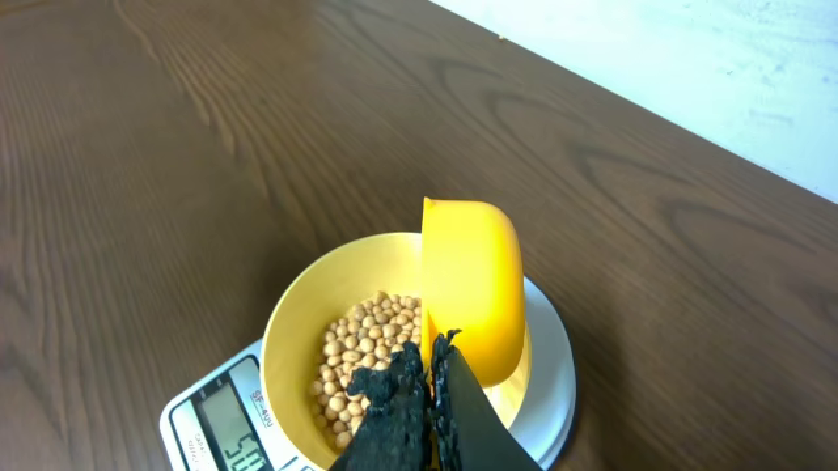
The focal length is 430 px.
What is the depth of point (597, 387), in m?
0.256
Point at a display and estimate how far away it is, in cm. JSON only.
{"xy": [237, 442], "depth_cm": 22.5}
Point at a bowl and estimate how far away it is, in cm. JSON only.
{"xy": [371, 266], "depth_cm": 23.5}
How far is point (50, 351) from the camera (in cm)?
28.1
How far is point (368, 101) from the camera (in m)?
0.449
